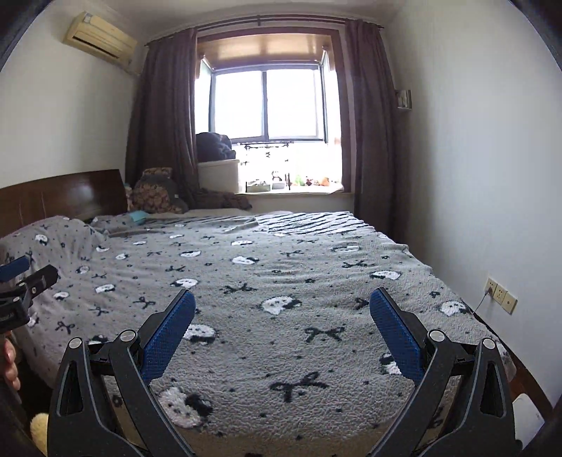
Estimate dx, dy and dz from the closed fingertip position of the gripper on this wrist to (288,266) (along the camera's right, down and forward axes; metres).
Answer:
(0.024, 0.081, 0.588)

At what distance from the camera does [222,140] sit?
6.313 feet

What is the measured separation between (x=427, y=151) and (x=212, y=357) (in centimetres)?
181.8

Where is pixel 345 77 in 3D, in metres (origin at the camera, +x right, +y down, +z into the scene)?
(0.610, -1.443, 1.596)

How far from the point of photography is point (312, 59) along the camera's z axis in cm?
209.9

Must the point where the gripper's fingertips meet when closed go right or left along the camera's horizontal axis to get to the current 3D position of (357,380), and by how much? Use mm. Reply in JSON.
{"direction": "right", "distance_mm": 120}

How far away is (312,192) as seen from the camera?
6.146ft

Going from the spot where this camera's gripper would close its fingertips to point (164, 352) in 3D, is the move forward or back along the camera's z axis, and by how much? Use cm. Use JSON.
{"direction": "back", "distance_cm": 5.5}

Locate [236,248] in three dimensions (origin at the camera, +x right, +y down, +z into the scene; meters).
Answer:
(-0.180, 0.072, 0.875)

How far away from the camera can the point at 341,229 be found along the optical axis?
1.07m

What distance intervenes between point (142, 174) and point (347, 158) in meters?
1.92

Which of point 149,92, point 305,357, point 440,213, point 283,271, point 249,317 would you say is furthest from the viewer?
point 149,92

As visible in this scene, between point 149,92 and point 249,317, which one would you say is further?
point 149,92

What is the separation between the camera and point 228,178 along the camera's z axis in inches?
73.84

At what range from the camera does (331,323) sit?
16.66 inches

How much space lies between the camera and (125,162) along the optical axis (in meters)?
1.64

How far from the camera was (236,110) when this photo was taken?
7.637 ft

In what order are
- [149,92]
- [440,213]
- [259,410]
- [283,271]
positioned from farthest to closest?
[149,92], [440,213], [283,271], [259,410]

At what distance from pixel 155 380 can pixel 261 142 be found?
8.178 feet

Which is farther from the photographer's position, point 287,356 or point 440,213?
point 440,213

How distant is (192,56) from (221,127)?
1029 mm

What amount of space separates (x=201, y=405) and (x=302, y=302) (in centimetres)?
34.5

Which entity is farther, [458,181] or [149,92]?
[149,92]

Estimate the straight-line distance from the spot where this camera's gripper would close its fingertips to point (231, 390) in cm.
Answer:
26.3

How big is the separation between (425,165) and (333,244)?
3.924 feet

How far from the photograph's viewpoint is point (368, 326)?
1.300ft

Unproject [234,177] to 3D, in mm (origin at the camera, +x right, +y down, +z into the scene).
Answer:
(-415, -485, 1884)
